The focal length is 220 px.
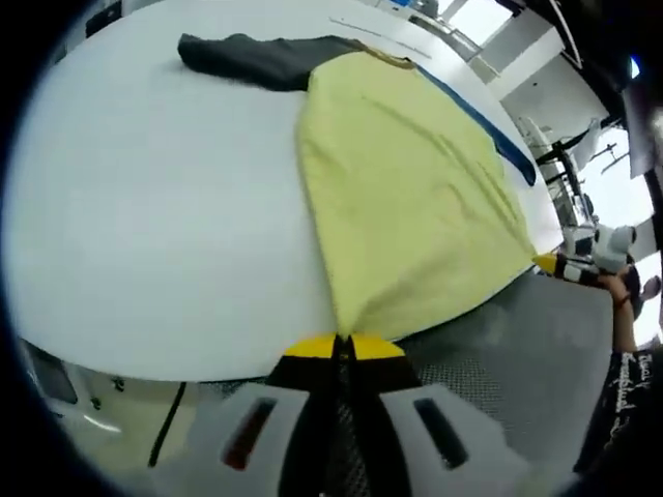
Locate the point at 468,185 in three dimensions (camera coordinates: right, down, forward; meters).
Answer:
(0.154, -0.070, 0.225)

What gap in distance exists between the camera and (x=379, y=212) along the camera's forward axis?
0.532 ft

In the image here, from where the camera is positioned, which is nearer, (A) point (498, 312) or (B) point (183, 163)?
(B) point (183, 163)

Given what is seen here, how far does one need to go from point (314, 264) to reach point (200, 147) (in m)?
0.12

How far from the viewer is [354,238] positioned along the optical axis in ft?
0.48

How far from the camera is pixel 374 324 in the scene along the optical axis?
13.5cm

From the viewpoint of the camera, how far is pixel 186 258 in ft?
0.35

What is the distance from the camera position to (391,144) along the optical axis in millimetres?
191

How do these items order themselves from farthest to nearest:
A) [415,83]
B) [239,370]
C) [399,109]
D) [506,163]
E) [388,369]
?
[506,163]
[415,83]
[399,109]
[239,370]
[388,369]

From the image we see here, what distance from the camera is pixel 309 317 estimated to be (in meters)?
0.12

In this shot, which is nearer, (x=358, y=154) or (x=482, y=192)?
(x=358, y=154)

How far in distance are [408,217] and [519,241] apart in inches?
9.19

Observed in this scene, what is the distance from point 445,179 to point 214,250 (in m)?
0.22

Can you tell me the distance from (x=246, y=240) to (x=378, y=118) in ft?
0.58

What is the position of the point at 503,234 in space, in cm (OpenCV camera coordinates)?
(21.8, -1.3, 23.4)

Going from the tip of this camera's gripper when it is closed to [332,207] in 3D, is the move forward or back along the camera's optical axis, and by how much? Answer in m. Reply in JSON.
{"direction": "forward", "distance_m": 0.025}

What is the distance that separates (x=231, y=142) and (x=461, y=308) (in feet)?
0.77

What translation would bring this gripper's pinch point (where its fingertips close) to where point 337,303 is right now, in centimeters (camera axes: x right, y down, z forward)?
(0.0, -1.4, 0.4)

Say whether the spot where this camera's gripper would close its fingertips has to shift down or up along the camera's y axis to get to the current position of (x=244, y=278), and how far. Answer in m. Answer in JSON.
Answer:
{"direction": "up", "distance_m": 0.031}

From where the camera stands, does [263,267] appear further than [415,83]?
No

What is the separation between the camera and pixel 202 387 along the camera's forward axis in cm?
8.8

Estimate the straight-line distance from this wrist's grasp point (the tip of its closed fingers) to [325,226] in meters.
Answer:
0.07

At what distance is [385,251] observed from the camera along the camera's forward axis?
153mm

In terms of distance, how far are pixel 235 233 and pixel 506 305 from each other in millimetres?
286

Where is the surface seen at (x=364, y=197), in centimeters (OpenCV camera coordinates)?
(1.7, -3.5, 16.1)

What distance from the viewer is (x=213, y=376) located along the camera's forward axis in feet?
0.31

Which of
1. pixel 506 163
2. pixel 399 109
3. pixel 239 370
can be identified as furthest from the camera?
pixel 506 163
